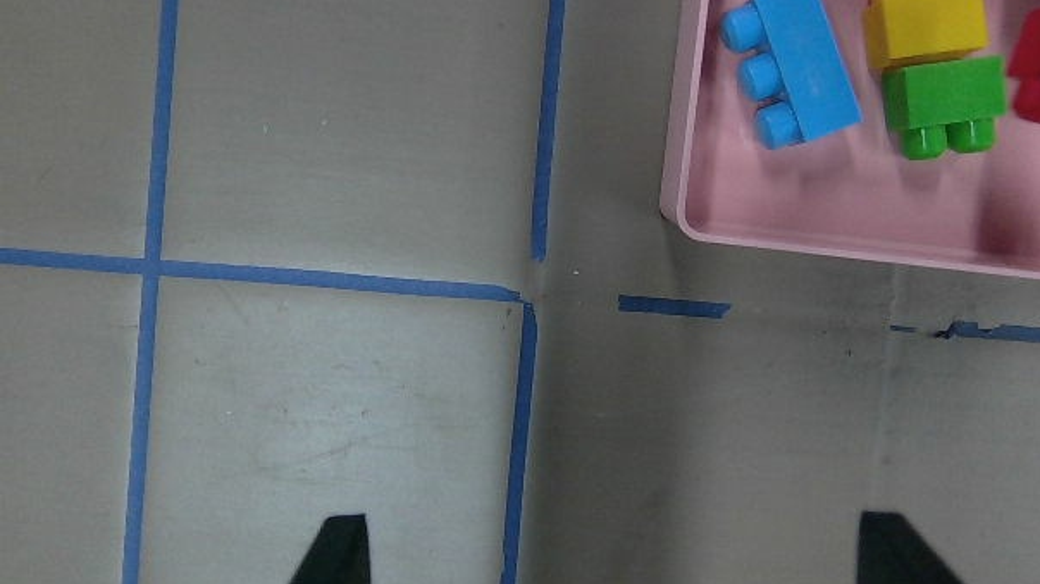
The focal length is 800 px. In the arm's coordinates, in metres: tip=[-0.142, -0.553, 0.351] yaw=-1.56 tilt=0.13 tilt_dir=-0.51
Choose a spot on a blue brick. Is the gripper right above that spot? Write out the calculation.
Blue brick: pixel (798, 68)
Going straight down, the gripper lands at: (543, 327)
Gap right in the image ≈ 0.156 m
Gap up in the image ≈ 0.159 m
Image right, in the arm's axes = (cos(yaw), sin(yaw)) = (cos(-1.56), sin(-1.56)) = (0.011, -1.000)
Image up, in the arm's axes = (-sin(yaw), cos(yaw)) = (1.000, 0.011)
Move = gap right * image right + gap up * image up = 0.156 * (0.011, -1.000) + 0.159 * (1.000, 0.011) = (0.161, -0.154) m
Goal = tip + move = (-0.142, -0.553) + (0.161, -0.154) = (0.019, -0.707) m
Distance to move = sqrt(0.161^2 + (-0.154)^2) = 0.223 m
Lined up (within 0.02 m)? 0.223 >= 0.02, so no
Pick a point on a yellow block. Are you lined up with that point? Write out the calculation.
Yellow block: pixel (923, 18)
Going straight down, the gripper lands at: (543, 327)
Gap right in the image ≈ 0.233 m
Gap up in the image ≈ 0.188 m
Image right, in the arm's axes = (cos(yaw), sin(yaw)) = (cos(-1.56), sin(-1.56)) = (0.011, -1.000)
Image up, in the arm's axes = (-sin(yaw), cos(yaw)) = (1.000, 0.011)
Move = gap right * image right + gap up * image up = 0.233 * (0.011, -1.000) + 0.188 * (1.000, 0.011) = (0.191, -0.231) m
Goal = tip + move = (-0.142, -0.553) + (0.191, -0.231) = (0.049, -0.784) m
Distance to move = sqrt(0.191^2 + (-0.231)^2) = 0.300 m
Lined up (within 0.02 m)? 0.300 >= 0.02, so no
